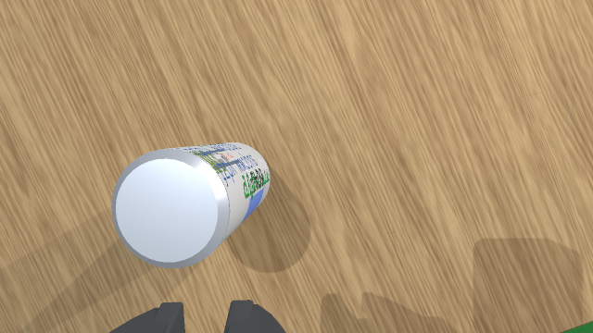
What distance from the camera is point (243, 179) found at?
225 mm

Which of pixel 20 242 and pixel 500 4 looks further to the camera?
pixel 20 242

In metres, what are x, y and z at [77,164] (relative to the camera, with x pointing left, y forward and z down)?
(0.165, 0.328, -0.002)

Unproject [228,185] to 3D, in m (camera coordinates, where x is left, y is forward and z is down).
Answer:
(0.030, 0.194, 0.008)

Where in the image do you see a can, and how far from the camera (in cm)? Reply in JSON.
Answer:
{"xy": [187, 201], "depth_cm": 18.5}

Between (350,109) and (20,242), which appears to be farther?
(20,242)

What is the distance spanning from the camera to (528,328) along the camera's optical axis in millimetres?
311

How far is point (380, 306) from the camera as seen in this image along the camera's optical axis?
0.318 metres

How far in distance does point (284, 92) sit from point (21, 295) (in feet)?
0.851

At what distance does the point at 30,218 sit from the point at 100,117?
97 millimetres

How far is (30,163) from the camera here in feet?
1.086

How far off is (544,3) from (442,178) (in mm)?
136

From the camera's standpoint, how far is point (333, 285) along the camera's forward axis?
320mm

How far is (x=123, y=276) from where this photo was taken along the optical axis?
13.08 inches

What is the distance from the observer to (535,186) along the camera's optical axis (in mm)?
303

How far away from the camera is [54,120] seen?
327 millimetres

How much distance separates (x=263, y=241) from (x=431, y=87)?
163 mm
